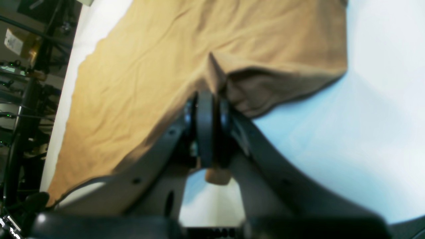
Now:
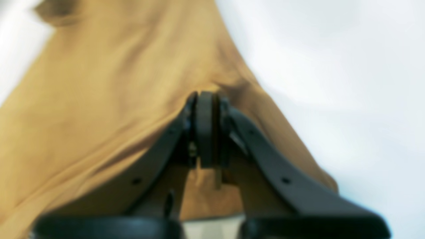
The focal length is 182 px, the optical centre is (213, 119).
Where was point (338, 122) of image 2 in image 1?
out of view
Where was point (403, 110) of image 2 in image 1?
out of view
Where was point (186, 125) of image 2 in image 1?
on the gripper
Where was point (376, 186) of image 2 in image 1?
out of view
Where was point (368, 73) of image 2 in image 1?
out of view
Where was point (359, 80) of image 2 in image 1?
out of view
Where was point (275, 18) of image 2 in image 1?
out of view
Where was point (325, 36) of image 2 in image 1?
out of view
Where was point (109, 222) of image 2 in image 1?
on the gripper
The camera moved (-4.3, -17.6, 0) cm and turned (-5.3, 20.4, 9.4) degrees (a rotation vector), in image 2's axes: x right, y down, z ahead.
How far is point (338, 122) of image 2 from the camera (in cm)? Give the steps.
In image 1: out of view, so can't triangulate
Estimated depth: about 13.8 cm
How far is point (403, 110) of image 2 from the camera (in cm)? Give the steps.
In image 1: out of view, so can't triangulate
Estimated depth: about 12.5 cm
